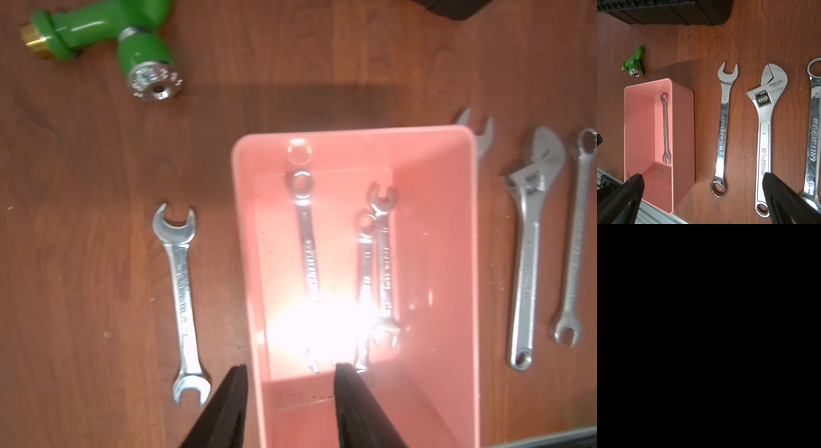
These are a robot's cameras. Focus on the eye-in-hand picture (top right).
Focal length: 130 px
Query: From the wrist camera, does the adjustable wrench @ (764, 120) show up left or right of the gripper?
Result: Right.
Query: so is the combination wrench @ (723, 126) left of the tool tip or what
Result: No.
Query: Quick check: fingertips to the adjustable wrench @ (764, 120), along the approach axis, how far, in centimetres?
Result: 12.2 centimetres.
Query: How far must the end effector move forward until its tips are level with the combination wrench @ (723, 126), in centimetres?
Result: 15.2 centimetres.
